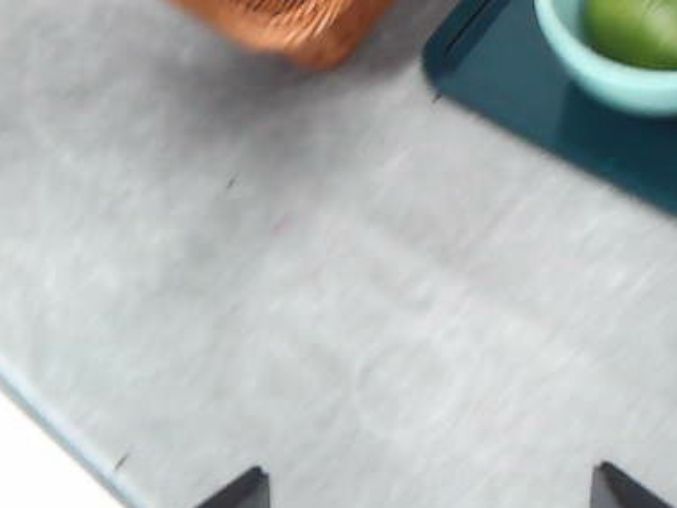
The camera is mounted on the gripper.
Operator: Which side of the image, right or left, is nearer to the green avocado at [661, 13]?
Robot: right
Operator: If the image centre were the origin and the x-axis pointed right, would the green avocado at [661, 13]'s x value be negative or positive?
Robot: positive
